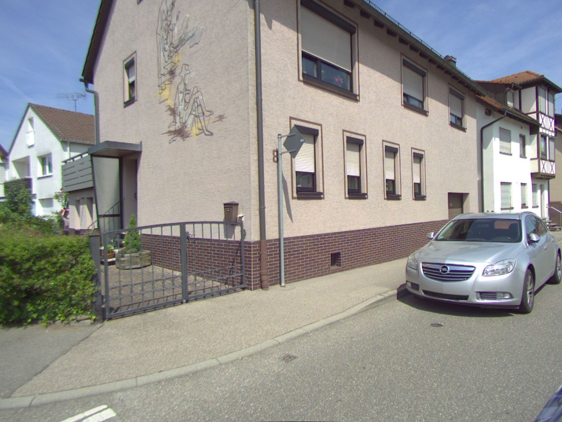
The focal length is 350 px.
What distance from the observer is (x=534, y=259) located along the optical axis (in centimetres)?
512

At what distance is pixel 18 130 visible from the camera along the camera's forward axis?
25.0 metres

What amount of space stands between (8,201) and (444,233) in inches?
735

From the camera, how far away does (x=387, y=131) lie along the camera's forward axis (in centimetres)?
966

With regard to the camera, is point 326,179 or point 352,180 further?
point 352,180

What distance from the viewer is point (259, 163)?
20.9ft

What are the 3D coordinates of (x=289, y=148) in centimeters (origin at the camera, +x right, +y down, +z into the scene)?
(16, -111, 642)

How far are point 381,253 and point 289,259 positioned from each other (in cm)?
348

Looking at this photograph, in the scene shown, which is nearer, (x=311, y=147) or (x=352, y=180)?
(x=311, y=147)

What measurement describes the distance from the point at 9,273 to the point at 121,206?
262 inches

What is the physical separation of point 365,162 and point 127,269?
21.0 ft

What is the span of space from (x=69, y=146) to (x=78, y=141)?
0.55m

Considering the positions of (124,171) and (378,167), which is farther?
(124,171)

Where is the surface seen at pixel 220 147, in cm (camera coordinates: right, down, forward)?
(-119, -122, 695)

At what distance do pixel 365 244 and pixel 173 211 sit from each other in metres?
4.72

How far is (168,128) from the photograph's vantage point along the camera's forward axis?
8.48 m

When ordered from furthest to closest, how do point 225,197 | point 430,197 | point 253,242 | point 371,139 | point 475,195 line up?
point 475,195
point 430,197
point 371,139
point 225,197
point 253,242

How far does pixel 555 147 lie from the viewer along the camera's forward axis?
26.1m

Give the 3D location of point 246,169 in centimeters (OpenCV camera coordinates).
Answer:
(-61, -72, 636)

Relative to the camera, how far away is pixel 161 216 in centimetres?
881

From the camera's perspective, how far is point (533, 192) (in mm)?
20657

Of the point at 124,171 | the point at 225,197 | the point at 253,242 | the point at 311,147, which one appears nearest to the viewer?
the point at 253,242

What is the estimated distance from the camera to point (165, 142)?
28.3ft
